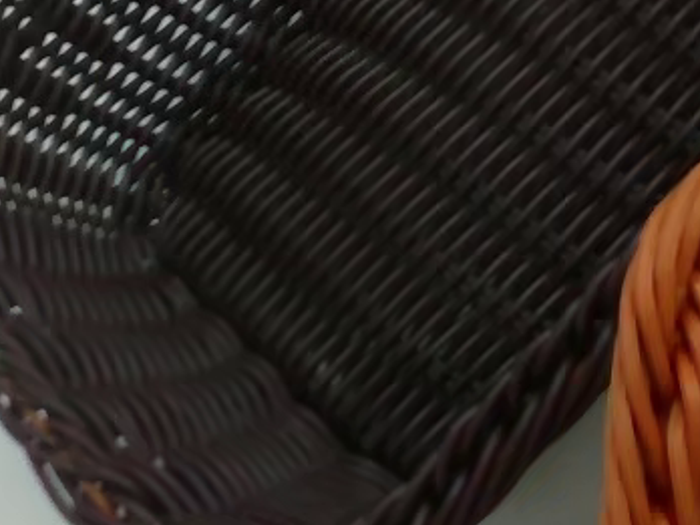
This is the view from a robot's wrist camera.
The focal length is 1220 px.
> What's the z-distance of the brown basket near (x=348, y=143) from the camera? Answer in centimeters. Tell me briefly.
Along the camera's viewing axis, the brown basket near (x=348, y=143) is 42.1 centimeters out.
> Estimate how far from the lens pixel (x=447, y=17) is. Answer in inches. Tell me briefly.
Looking through the camera, pixel (x=447, y=17) is about 16.4 inches away.
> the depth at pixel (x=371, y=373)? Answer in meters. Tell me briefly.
Relative to the camera, pixel (x=371, y=373) sits at a depth of 0.400 meters.
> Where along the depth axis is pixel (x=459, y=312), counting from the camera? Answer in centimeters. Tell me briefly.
The range from the camera to pixel (x=459, y=312) is 39.4 centimeters.
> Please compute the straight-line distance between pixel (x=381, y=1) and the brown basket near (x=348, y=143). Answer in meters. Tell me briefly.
Going straight from pixel (x=381, y=1) to the brown basket near (x=348, y=143) covers 0.053 meters.
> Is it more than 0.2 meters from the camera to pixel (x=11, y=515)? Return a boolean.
true
